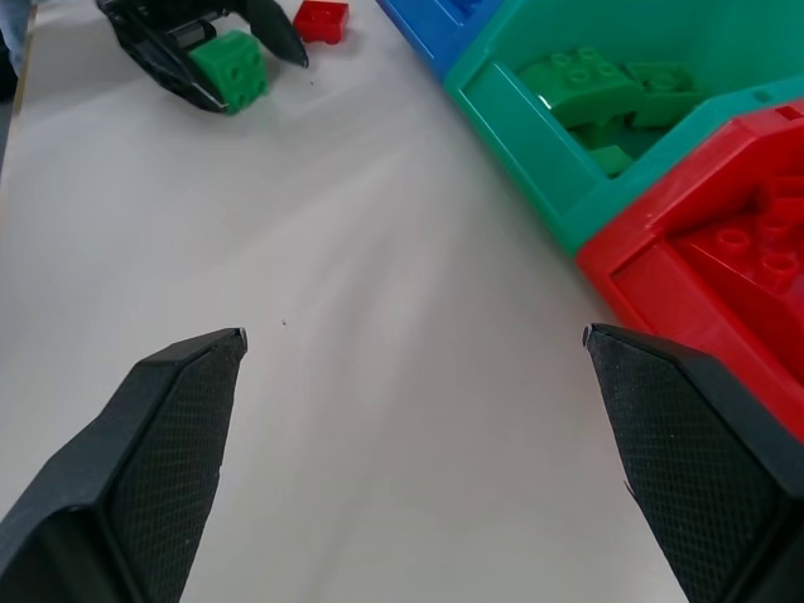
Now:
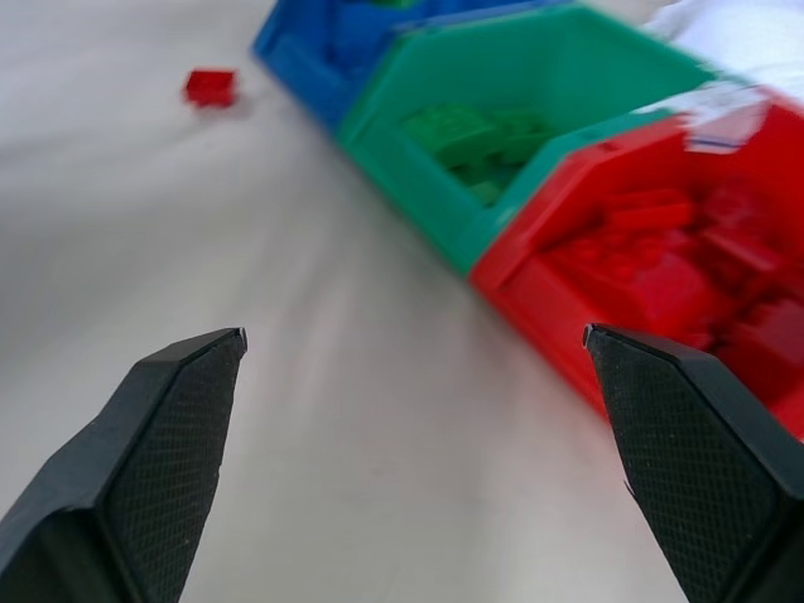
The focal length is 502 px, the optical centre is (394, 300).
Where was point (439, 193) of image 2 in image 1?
[555, 156]
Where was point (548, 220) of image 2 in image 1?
[687, 200]
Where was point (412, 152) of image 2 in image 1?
[528, 104]
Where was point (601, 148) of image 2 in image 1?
[774, 114]
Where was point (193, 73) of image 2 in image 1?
[303, 5]
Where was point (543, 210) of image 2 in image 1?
[682, 187]
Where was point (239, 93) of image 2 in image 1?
[349, 29]
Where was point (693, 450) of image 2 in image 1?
on the gripper
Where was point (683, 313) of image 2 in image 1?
out of view
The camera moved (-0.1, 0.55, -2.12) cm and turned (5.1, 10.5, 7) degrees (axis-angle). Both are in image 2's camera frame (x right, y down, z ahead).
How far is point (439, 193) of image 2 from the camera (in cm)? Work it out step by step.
In image 1: (555, 156)
Lens distortion: small
Without the rotation = (555, 156) rotated by (-5.1, -10.5, -7) degrees = (441, 196)
Disparity in y = 196 - 193 = 3 px, too small to triangulate
Depth by eye ≈ 23.5 cm
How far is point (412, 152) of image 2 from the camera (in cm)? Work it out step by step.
In image 1: (528, 104)
Lens distortion: small
Without the rotation = (528, 104) rotated by (-5.1, -10.5, -7) degrees = (410, 150)
Disparity in x = 410 - 412 = -2 px, too small to triangulate
Depth by eye ≈ 24.6 cm
